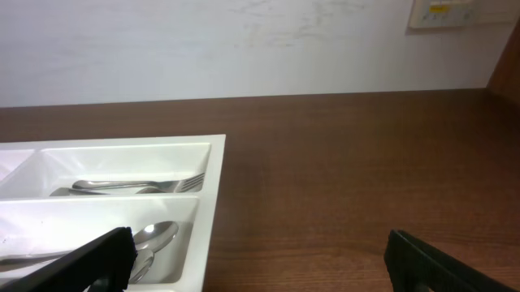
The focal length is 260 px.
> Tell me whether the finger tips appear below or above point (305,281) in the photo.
Above
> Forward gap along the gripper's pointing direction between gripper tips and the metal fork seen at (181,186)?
22.9 cm
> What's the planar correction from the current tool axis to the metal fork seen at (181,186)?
Left by 10.4 cm and down by 12.8 cm
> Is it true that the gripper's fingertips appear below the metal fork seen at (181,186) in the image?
Yes
